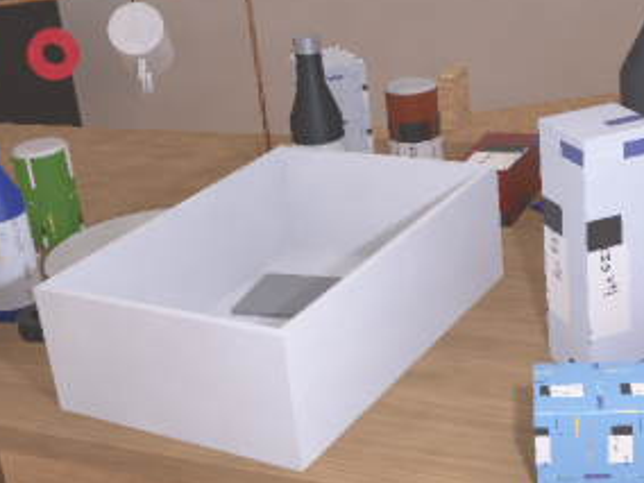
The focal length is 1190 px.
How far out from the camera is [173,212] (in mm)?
1153

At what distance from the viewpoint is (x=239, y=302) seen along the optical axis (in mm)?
1208

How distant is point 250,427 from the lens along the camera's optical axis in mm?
941

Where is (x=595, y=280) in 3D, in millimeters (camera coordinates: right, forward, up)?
(219, 948, -31)

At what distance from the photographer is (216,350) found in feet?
3.04

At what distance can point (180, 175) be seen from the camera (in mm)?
1626

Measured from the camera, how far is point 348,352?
0.97 meters

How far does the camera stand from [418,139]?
4.812 feet

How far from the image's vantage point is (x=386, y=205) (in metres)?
1.25

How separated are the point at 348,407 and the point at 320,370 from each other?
0.196ft

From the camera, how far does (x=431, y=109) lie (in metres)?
1.46

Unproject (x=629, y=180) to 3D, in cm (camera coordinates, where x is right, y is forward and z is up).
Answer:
(24.1, 92.6, 4.8)

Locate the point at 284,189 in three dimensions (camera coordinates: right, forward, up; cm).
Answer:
(-4.1, 130.8, 5.8)
